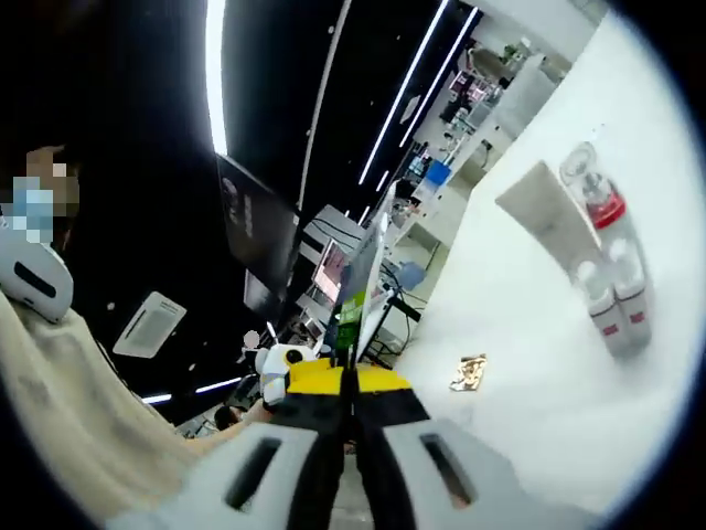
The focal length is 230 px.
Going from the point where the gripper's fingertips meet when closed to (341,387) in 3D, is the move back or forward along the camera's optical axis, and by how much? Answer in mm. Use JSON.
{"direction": "back", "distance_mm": 37}

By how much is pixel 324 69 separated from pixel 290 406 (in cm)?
311.7

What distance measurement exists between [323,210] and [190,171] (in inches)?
137.37

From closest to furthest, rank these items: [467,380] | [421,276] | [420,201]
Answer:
[467,380] → [420,201] → [421,276]

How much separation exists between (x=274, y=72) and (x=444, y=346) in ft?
8.598

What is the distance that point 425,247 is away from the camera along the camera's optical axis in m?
3.750

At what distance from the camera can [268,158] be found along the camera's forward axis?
2636 millimetres

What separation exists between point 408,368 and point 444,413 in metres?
0.232

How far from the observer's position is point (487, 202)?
728 millimetres

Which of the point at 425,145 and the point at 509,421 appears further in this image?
the point at 425,145

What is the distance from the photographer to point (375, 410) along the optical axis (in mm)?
71

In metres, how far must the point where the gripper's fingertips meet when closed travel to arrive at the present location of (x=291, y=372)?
0.078

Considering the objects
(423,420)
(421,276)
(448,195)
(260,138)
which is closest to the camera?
(423,420)

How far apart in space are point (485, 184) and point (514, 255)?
0.651 meters

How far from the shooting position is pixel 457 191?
2447 millimetres

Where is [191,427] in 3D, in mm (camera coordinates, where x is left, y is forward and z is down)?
(3382, 3077, 3502)

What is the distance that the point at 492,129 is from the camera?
1.598 meters

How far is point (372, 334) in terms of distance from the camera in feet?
1.907

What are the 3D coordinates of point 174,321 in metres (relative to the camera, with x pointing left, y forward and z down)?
(2.259, 2.280, 0.753)

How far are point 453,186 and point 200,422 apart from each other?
6.275 metres

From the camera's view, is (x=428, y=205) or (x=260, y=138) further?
(x=428, y=205)

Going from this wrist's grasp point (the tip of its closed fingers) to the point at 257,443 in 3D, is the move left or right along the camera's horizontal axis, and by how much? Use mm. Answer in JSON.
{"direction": "left", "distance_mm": 39}

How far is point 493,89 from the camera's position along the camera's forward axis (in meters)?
2.539

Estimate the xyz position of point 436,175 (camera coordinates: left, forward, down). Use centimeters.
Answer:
(-112.7, 273.0, -115.9)

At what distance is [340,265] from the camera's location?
73.3 cm

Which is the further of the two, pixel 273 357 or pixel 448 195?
pixel 448 195

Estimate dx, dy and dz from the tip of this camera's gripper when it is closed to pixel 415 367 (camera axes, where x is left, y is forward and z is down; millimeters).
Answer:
(-141, 362, 188)
